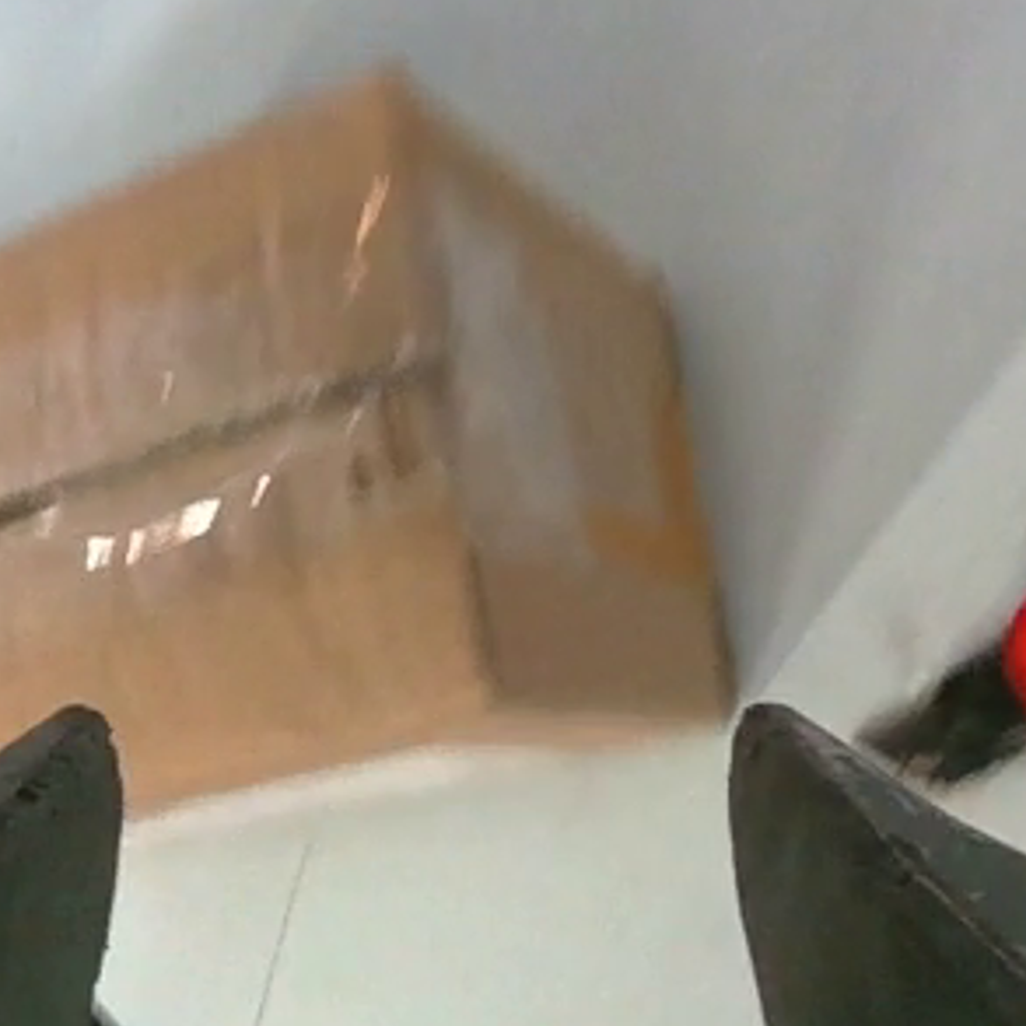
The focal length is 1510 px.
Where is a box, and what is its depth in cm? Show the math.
Pixel: (222, 474)
Edge pixels: (91, 204), (195, 797)
Apparent size = √((195 − 91)² + (797 − 204)²) = 602 px
Actual size ≈ 9.7 cm
Depth = focal length × actual size ÷ apparent size = 1510 × 9.7 ÷ 602 = 24.3 cm
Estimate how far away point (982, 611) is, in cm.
28.9
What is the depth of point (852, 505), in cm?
30.4
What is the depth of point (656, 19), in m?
0.338
